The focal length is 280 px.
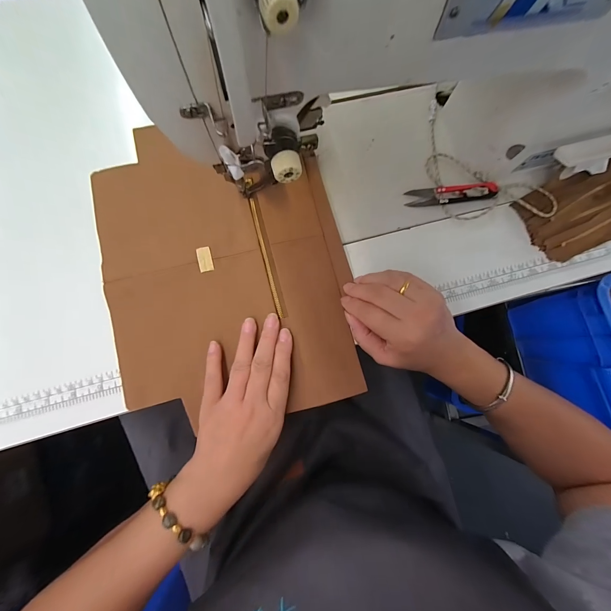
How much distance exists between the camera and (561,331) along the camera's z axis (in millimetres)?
471

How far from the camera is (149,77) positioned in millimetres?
145

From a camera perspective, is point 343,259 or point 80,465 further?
point 80,465

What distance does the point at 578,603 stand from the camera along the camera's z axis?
0.571 feet

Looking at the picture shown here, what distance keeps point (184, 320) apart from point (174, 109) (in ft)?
0.626

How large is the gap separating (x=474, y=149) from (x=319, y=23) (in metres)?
0.259

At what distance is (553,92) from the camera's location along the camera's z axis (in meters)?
0.230

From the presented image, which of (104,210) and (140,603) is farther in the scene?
(104,210)

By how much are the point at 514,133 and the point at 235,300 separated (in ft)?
1.070

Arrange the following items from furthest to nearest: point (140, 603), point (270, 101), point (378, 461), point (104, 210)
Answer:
point (378, 461), point (104, 210), point (140, 603), point (270, 101)

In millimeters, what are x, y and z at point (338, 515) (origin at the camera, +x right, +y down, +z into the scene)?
(29, 186, 247)

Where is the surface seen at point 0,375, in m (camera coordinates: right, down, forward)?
(-0.388, 0.089, 0.355)

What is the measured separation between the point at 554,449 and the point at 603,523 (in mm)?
56

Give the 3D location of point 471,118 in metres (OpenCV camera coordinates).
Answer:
(0.181, -0.205, 0.305)

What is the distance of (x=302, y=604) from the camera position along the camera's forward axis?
0.192 metres

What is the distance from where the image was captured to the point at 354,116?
0.348 m

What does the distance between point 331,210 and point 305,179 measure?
0.152 ft

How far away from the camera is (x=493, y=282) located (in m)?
0.318

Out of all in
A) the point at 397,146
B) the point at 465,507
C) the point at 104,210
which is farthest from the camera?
the point at 465,507

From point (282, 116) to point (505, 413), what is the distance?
0.337 m

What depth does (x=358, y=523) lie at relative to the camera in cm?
24.3

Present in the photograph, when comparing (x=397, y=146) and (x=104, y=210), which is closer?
(x=104, y=210)

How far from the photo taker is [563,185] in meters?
0.335
